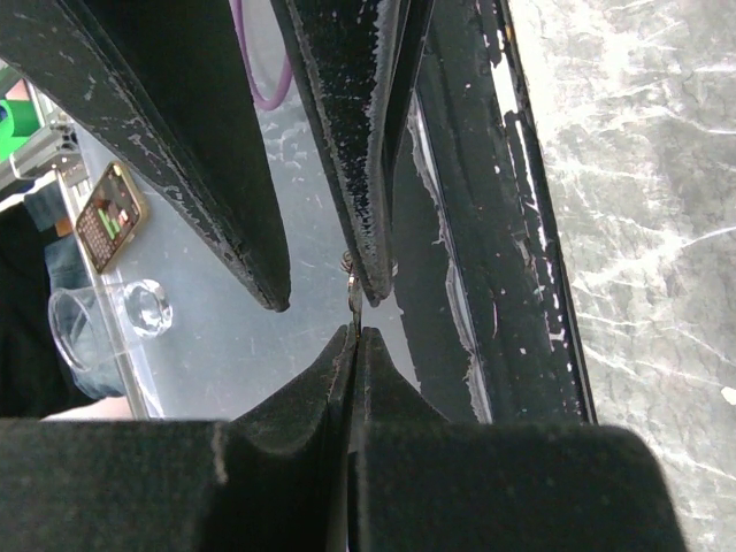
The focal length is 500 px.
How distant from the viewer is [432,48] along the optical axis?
0.312m

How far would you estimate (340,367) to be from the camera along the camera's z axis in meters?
0.106

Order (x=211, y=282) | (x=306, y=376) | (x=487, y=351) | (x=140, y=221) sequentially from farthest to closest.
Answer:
(x=140, y=221) > (x=211, y=282) > (x=487, y=351) > (x=306, y=376)

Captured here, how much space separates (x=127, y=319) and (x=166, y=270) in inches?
4.56

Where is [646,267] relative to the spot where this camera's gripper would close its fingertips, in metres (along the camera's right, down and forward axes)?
(0.157, -0.023, 0.122)

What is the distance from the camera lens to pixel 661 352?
10.92 inches

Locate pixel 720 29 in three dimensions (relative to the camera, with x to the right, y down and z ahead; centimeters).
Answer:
(16.7, -11.7, 22.9)

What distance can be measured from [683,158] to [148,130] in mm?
263

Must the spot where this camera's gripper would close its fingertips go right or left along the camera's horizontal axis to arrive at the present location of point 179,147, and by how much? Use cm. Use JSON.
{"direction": "left", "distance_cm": 2.8}

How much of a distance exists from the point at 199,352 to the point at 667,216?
1.497 feet

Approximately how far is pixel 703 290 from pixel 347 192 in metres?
0.250

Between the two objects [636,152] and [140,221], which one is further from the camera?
[140,221]

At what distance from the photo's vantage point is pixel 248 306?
47.2cm

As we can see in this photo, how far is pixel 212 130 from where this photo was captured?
3.67 inches

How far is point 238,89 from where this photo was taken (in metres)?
0.109

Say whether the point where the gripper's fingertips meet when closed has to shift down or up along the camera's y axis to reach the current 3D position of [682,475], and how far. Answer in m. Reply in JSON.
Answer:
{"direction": "down", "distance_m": 0.099}

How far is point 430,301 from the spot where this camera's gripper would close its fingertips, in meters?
0.208

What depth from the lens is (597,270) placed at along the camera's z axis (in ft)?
0.943

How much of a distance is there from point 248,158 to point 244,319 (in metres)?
0.388

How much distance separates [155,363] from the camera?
1.968ft

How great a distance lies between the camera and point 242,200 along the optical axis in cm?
10.2

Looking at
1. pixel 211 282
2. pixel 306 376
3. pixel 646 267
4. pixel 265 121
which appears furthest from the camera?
pixel 211 282

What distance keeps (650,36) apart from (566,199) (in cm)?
9.1

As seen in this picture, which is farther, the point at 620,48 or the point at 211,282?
the point at 211,282

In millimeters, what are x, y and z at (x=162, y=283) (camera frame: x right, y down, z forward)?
(-224, 8, 548)

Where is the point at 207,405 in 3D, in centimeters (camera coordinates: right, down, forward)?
(-17.8, 14.3, 55.6)

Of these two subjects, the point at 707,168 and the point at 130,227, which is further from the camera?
the point at 130,227
